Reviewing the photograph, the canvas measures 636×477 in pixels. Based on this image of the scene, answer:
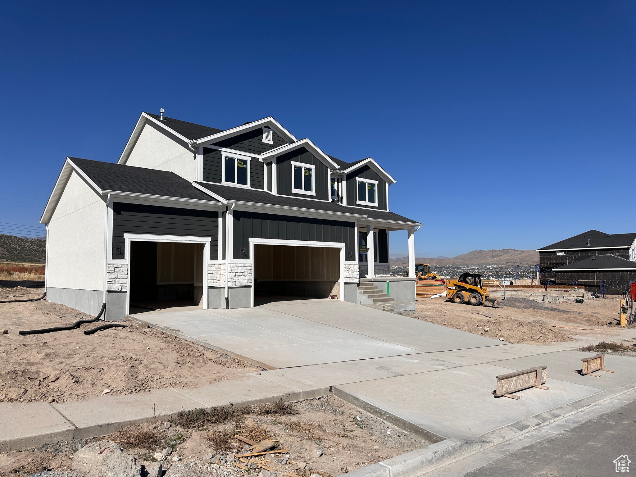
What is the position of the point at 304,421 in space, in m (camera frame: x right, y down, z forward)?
(-0.19, 2.65, 6.47)

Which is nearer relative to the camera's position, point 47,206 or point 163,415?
point 163,415

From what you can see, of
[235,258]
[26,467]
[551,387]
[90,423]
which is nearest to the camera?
[26,467]

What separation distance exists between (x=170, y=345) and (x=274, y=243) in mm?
7969

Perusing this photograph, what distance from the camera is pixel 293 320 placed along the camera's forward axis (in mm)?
15375

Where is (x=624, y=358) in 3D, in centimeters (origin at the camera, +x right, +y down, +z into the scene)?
(904, 354, 1319)

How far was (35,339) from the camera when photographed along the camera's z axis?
1020 centimetres

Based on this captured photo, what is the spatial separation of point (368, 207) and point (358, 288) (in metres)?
6.62

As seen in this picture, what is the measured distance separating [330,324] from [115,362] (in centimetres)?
816

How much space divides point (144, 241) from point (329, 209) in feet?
26.3

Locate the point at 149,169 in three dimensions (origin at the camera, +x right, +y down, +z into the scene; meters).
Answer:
(-7.49, -3.06, 19.91)

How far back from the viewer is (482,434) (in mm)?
6184

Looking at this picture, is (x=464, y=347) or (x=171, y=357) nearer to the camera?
(x=171, y=357)

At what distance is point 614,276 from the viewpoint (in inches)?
1781

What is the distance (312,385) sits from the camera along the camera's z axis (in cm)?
805

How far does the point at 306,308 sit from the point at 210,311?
12.8 ft

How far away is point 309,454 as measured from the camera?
5.30 m

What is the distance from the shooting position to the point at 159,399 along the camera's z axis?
22.4 ft

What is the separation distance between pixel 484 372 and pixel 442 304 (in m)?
18.3

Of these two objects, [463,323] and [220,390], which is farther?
[463,323]

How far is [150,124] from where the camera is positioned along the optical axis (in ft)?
72.2

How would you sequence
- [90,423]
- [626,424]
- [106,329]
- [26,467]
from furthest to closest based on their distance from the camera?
[106,329], [626,424], [90,423], [26,467]

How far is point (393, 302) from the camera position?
2184 centimetres
